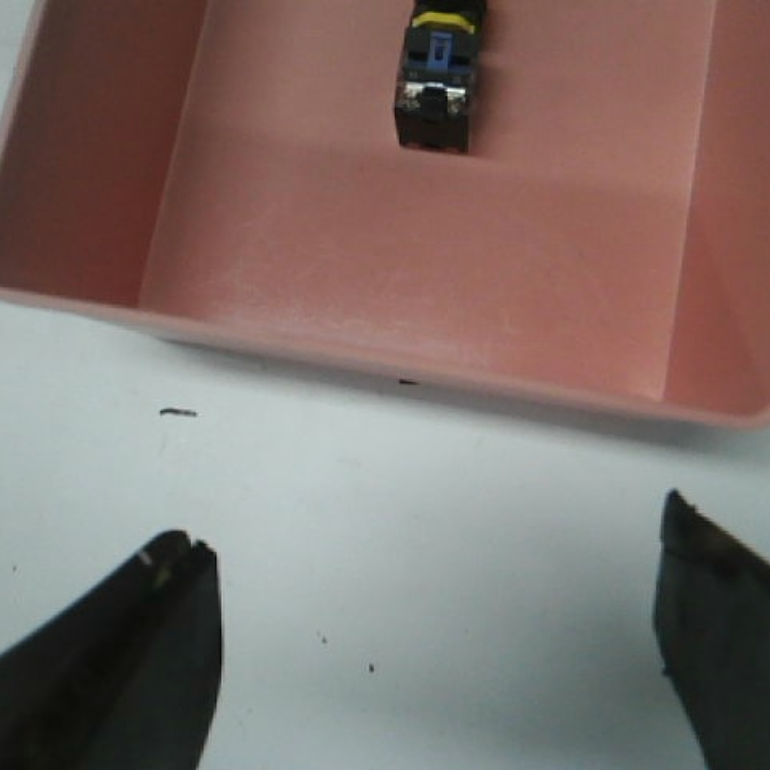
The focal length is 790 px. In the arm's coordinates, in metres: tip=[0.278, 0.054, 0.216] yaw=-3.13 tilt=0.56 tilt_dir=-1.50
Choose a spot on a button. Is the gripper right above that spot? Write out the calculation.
Button: pixel (438, 74)
Going straight down, the gripper lands at: (456, 549)
Offset right in the image ≈ 0.000 m
Offset up in the image ≈ 0.180 m
Image right, in the arm's axes = (cos(yaw), sin(yaw)) = (cos(-3.13), sin(-3.13)) = (-1.000, -0.012)
Image up, in the arm's axes = (-sin(yaw), cos(yaw)) = (0.012, -1.000)
Move = offset right · image right + offset up · image up = 0.000 · (-1.000, -0.012) + 0.180 · (0.012, -1.000) = (0.002, -0.180) m
Goal = tip + move = (0.278, 0.054) + (0.002, -0.180) = (0.280, -0.126) m
Distance to move = √(0.002² + (-0.180)²) = 0.180 m
Lined up (within 0.02 m)? 0.180 ≥ 0.02, so no
